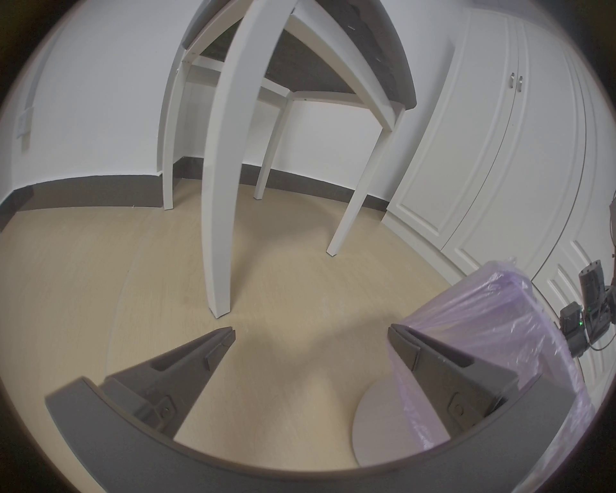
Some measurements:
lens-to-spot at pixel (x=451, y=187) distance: 0.593 meters
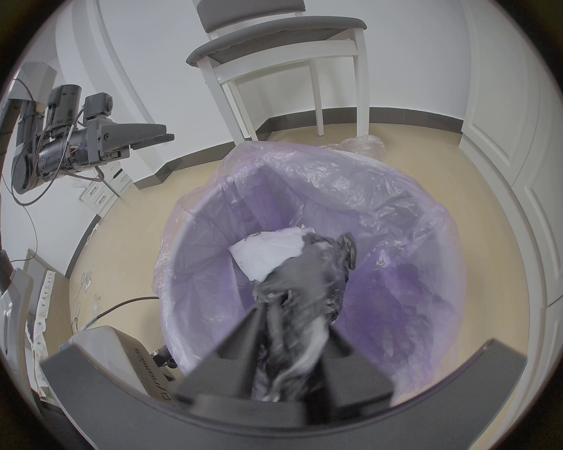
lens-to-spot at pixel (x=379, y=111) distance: 0.613 meters
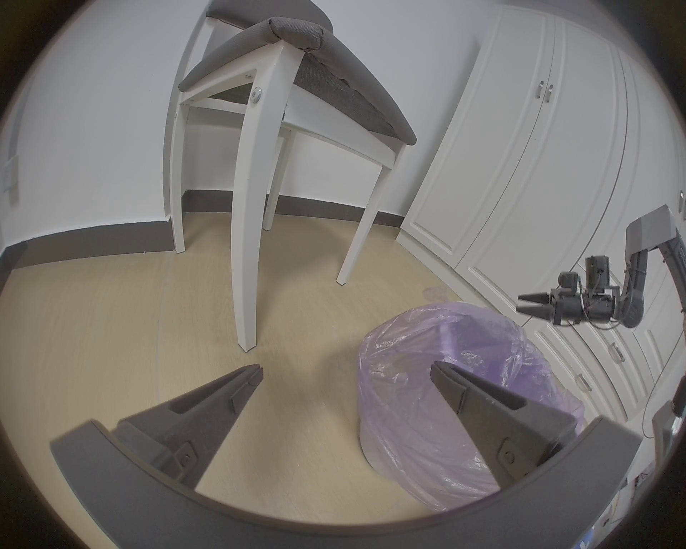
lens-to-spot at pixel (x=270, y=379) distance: 0.285 meters
